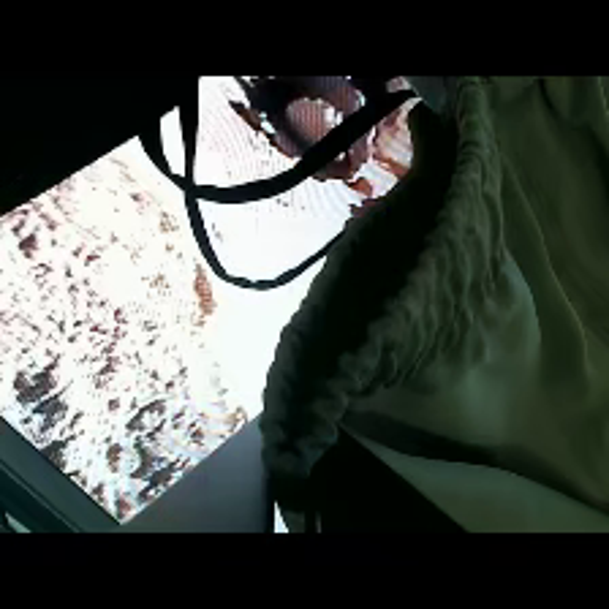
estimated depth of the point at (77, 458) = 24 cm
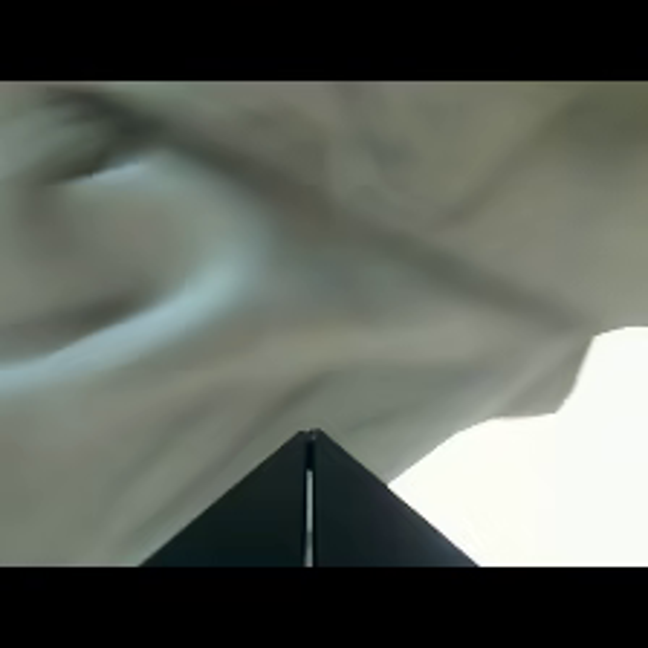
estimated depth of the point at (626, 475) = 26 cm
